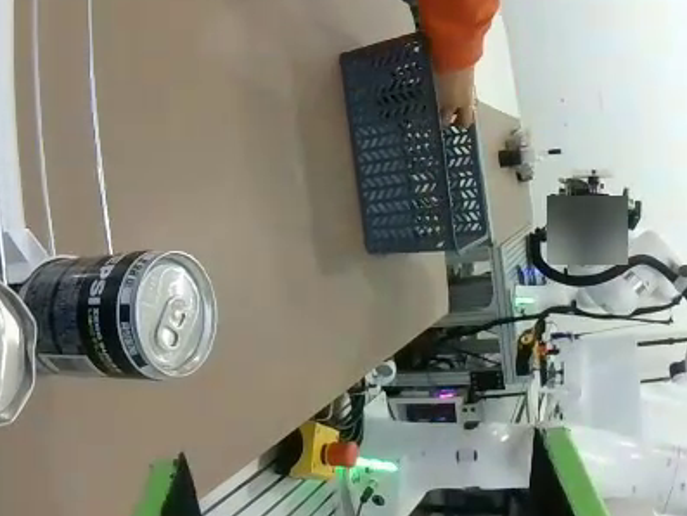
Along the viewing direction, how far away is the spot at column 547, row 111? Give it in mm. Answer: 3687 millimetres
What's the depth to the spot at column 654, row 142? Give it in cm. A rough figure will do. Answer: 339 centimetres
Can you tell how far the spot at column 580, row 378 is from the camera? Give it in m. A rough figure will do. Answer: 2.74 metres
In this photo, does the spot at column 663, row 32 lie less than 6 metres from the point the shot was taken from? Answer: yes
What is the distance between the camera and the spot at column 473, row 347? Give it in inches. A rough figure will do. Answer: 118 inches
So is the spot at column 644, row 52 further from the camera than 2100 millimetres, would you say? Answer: yes
